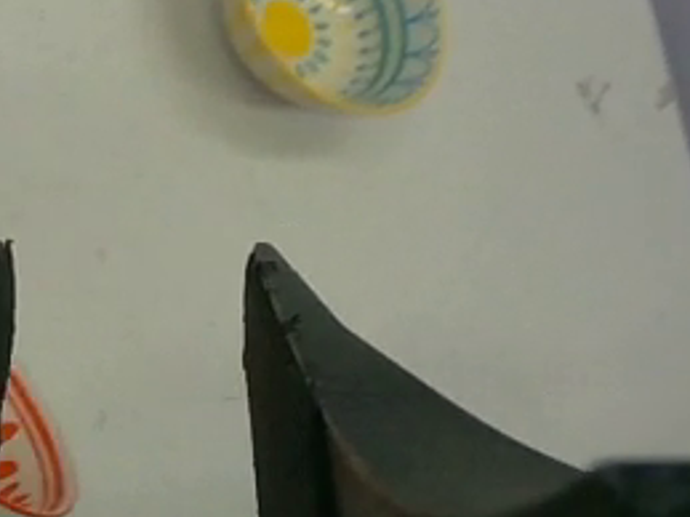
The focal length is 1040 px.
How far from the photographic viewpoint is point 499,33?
618 millimetres

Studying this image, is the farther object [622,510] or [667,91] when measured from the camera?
[667,91]

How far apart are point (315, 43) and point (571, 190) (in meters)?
0.20

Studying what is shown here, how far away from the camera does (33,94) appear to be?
0.40 meters

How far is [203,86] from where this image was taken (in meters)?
0.46

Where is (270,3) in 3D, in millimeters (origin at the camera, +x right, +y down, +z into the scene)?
(-35, -121, 487)

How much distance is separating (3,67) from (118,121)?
0.05 metres

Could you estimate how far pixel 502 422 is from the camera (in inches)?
21.08

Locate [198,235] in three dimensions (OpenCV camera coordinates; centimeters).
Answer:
(-6.2, -1.0, 43.8)

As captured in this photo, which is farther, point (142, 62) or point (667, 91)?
point (667, 91)

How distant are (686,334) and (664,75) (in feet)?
0.59

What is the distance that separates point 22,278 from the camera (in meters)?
0.38

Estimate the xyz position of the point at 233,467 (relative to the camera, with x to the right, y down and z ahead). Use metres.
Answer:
(-0.046, 0.083, 0.424)

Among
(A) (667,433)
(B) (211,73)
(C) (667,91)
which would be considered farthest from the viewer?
(C) (667,91)

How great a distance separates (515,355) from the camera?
556mm

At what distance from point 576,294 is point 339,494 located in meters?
0.54

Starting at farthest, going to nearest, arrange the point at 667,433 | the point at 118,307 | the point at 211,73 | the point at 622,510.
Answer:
1. the point at 667,433
2. the point at 211,73
3. the point at 118,307
4. the point at 622,510

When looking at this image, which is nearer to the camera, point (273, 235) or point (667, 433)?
point (273, 235)

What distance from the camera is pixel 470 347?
534mm

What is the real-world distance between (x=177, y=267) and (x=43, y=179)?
68mm

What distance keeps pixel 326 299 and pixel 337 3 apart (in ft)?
0.48

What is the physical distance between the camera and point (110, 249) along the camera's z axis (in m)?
0.41

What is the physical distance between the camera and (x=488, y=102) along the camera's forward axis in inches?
23.42
